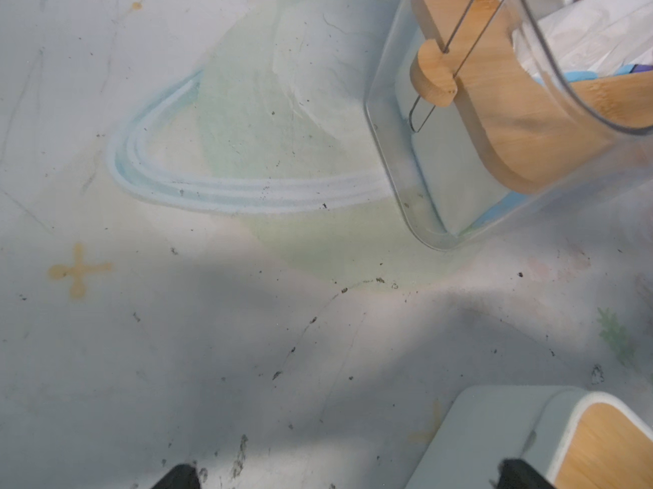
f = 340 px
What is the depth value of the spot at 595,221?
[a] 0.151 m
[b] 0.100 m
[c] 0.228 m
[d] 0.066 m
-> c
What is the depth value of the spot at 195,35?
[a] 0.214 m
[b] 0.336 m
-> a
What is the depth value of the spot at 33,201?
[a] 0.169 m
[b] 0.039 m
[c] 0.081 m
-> a
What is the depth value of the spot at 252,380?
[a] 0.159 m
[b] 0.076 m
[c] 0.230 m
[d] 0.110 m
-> a
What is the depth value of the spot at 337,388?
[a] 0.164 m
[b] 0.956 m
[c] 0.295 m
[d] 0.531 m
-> a
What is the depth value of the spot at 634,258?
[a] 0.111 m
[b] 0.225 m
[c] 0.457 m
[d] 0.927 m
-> b
